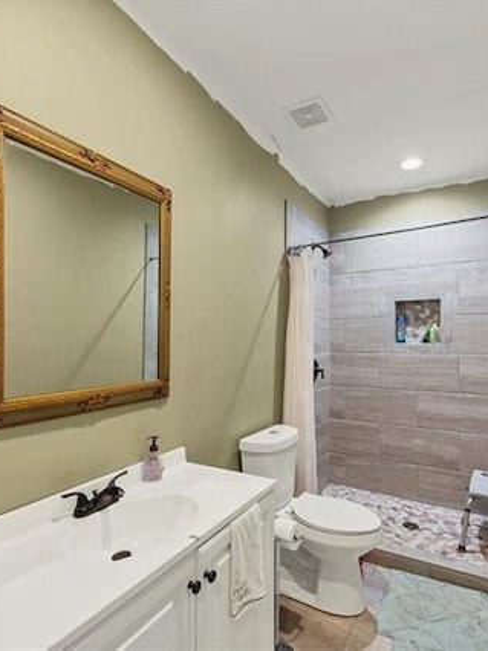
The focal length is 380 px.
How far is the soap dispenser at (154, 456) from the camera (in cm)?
144.3
